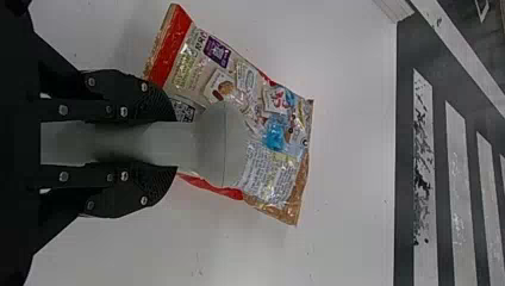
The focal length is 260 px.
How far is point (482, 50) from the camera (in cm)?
424.3
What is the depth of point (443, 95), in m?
2.872
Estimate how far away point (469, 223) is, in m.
2.705
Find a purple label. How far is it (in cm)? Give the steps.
Pixel: (216, 50)
Edges: (206, 43), (228, 59)
Apparent span = sqrt((228 - 206)^2 + (59 - 43)^2) = 27 px
Real span: about 2.7 cm
Distance from the camera = focal length * real span / apparent span = 260 * 2.7 / 27 = 26.0 cm
